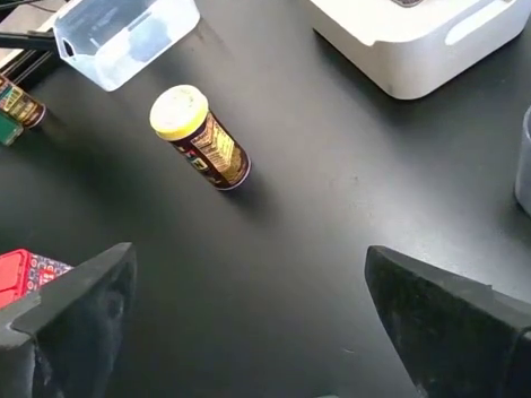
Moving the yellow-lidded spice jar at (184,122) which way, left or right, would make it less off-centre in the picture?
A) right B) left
A) right

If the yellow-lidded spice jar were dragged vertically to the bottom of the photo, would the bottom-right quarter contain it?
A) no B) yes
A) no

